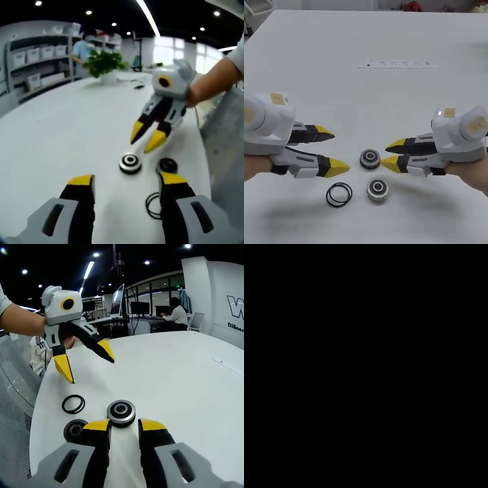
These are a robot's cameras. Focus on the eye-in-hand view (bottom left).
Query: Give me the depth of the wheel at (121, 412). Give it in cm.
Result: That's 13.9 centimeters.
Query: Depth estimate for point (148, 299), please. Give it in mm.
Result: Looks like 3650 millimeters.
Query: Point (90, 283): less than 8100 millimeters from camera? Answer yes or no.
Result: yes
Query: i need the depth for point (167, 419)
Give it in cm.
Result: Around 13.9 centimeters.
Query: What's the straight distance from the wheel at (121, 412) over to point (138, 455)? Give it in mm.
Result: Just about 65 millimeters.
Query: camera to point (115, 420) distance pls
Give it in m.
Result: Roughly 0.132 meters from the viewpoint.
